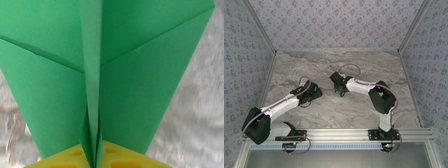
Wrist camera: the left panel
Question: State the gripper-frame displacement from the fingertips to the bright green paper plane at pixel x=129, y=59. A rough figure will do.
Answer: Measured from the fingertips in the gripper frame, the bright green paper plane at pixel x=129, y=59 lies 2 centimetres to the right, 4 centimetres up and 3 centimetres forward.

